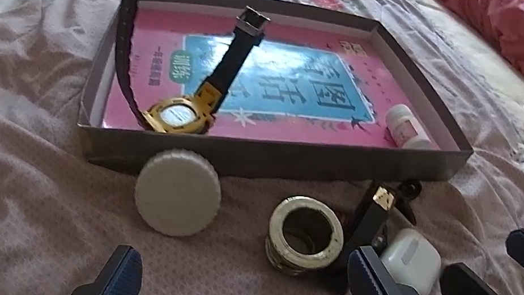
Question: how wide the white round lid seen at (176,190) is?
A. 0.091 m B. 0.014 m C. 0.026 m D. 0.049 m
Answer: D

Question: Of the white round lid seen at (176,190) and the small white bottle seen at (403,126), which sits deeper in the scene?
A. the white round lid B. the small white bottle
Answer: B

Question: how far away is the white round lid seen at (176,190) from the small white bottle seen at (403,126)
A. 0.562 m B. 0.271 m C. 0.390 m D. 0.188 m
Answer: D

